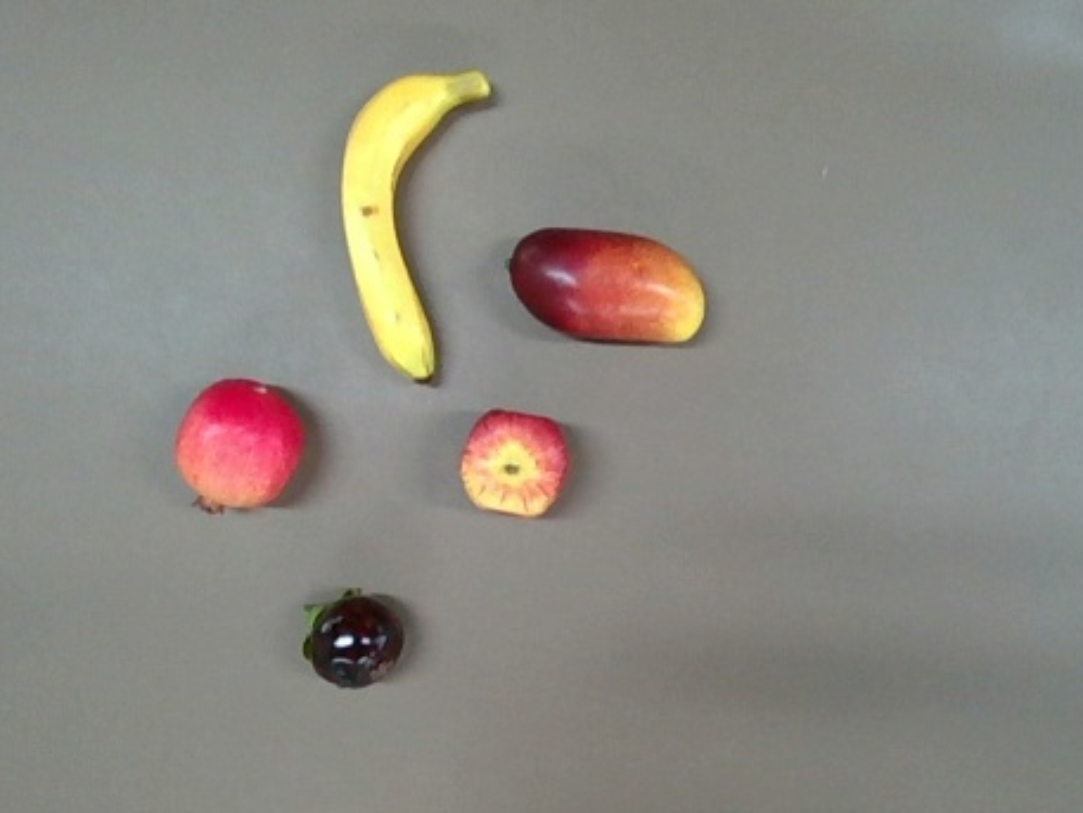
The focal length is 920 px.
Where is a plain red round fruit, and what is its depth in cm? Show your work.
Pixel: (240, 437)
Edge pixels: (239, 380), (239, 508)
Span in the image = 508 - 380 = 128 px
True span ≈ 7.8 cm
Depth = focal length * true span / span in the image = 920 * 7.8 / 128 = 56.1 cm
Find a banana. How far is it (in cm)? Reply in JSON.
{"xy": [404, 114], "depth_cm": 55.2}
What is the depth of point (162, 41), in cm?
57.3
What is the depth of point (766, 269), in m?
0.596
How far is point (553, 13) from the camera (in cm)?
57.2
